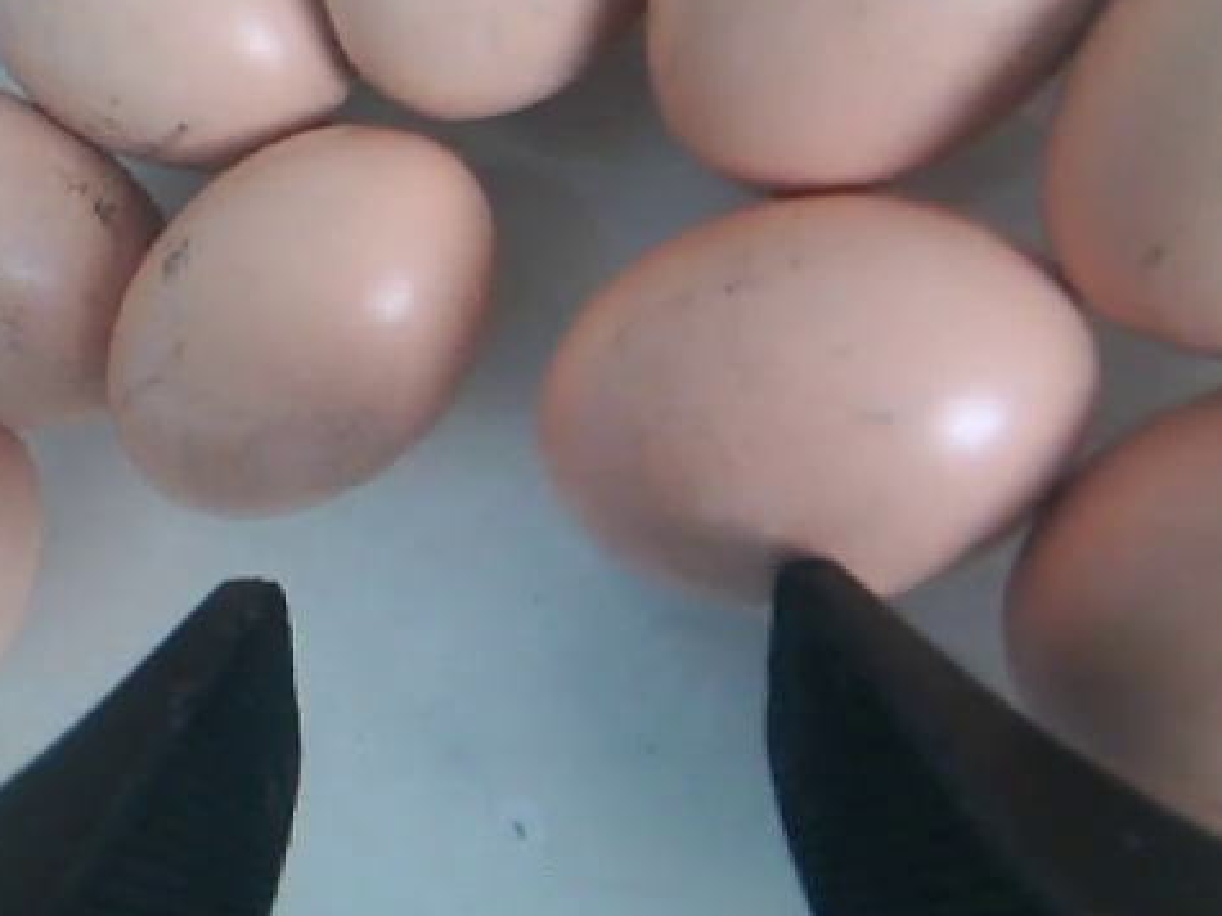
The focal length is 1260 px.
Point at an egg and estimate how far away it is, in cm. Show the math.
Position in the image: (816, 387)
Edges: (540, 406), (1095, 386)
Apparent size = √((1095 - 540)² + (406 - 386)²) = 555 px
True size ≈ 5.5 cm
Depth = focal length · true size / apparent size = 1260 · 5.5 / 555 = 12.5 cm
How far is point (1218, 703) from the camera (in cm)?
10.6
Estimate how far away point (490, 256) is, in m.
0.158
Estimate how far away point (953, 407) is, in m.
0.115
